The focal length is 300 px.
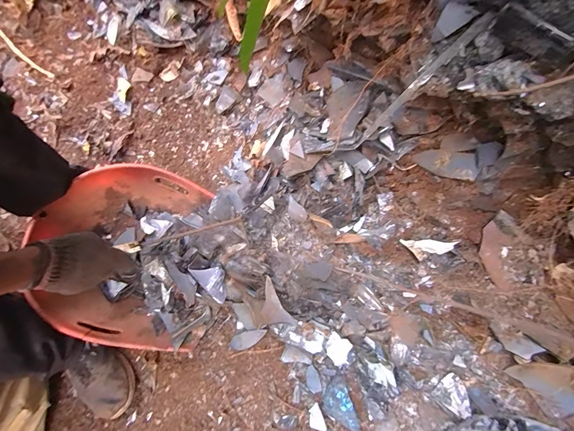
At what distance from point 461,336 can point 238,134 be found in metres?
0.706

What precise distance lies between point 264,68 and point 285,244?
49.9 cm

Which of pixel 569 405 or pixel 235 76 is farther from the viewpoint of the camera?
pixel 235 76

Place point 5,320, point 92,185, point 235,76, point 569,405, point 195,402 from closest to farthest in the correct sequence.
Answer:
1. point 569,405
2. point 5,320
3. point 195,402
4. point 92,185
5. point 235,76

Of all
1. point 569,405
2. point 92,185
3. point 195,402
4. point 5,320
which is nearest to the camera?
point 569,405

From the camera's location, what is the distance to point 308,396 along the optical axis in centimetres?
57.2

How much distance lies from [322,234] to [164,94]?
2.064ft

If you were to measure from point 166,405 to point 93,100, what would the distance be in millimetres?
854

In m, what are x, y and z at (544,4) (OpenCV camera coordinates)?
(0.326, -0.266, 0.378)

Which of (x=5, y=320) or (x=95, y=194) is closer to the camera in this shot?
(x=5, y=320)

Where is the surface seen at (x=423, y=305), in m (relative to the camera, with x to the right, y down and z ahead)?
(0.269, 0.177, 0.590)

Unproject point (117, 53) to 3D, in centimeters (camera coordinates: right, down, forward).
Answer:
(-49.4, -47.4, 87.2)

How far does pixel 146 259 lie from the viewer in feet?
2.354

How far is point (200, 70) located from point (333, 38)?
39.0 centimetres

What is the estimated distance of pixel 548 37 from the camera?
37.7 centimetres

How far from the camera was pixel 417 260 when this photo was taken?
599 mm

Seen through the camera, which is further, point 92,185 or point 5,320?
point 92,185

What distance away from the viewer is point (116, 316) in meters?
0.687

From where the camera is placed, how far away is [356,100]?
0.700 meters

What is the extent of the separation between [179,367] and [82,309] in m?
0.245

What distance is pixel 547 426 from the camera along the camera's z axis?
44.4cm

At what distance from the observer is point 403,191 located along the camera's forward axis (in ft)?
2.244

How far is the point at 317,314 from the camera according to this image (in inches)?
24.27
